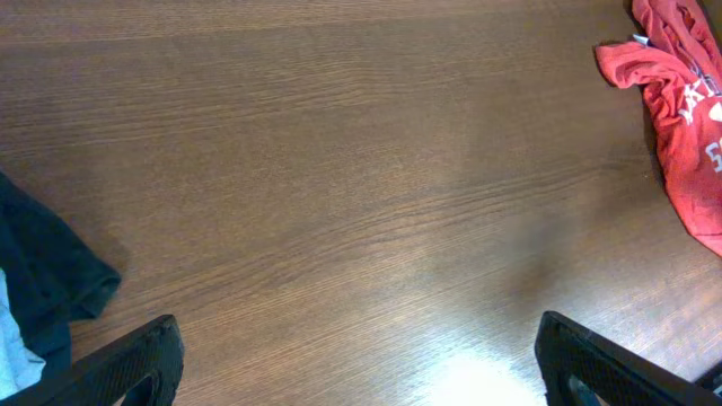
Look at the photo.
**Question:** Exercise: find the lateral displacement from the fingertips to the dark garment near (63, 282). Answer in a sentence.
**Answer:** Seen from the wrist camera, the dark garment near (63, 282) is offset from the fingertips by 22.8 cm to the left.

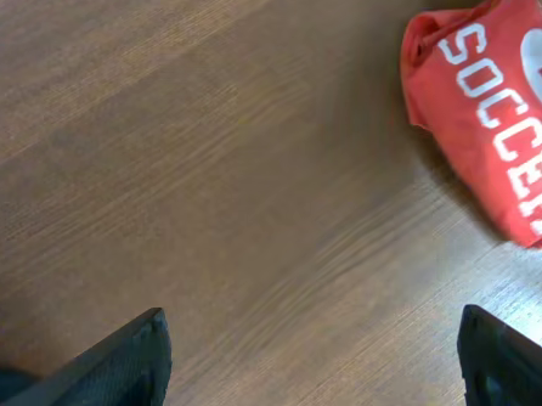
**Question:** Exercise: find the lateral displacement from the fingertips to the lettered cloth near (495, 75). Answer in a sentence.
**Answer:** Seen from the wrist camera, the lettered cloth near (495, 75) is offset from the fingertips by 16.9 cm to the right.

